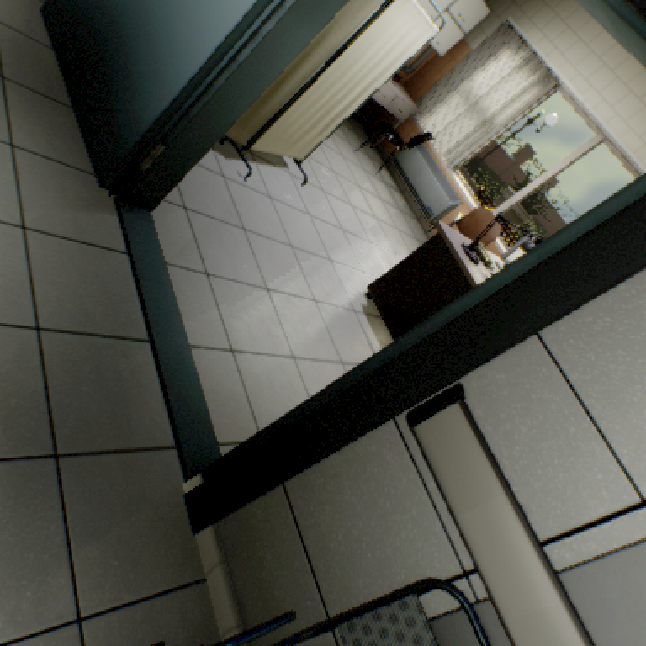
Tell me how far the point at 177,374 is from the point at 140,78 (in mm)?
1448

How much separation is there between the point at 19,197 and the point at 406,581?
2.13 metres

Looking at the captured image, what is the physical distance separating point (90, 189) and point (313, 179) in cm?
285

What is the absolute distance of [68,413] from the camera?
194 centimetres

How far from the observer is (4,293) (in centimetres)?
200

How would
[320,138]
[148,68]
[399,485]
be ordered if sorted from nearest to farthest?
[399,485], [148,68], [320,138]

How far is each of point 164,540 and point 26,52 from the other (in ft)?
8.77

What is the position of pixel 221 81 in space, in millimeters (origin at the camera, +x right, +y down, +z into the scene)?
(-461, -1096, 2356)

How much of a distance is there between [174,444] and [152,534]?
0.37 metres

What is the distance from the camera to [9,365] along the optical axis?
1.87 metres

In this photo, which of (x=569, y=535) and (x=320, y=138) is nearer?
(x=569, y=535)

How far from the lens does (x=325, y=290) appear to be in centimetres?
403

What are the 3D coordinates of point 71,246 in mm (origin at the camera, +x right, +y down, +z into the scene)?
(-1121, -348, 2370)

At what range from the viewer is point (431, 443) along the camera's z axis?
4.98 feet

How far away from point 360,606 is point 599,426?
79 cm

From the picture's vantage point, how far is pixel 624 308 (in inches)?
51.5

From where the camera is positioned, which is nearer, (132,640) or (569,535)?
(569,535)

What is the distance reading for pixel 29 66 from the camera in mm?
2833

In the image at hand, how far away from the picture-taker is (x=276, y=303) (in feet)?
11.2

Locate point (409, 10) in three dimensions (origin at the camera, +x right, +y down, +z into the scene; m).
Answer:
(0.60, -2.16, 3.57)

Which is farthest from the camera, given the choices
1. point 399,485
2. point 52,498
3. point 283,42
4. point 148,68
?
point 148,68

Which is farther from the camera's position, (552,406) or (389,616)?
(389,616)

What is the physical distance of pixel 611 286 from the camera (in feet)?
4.29
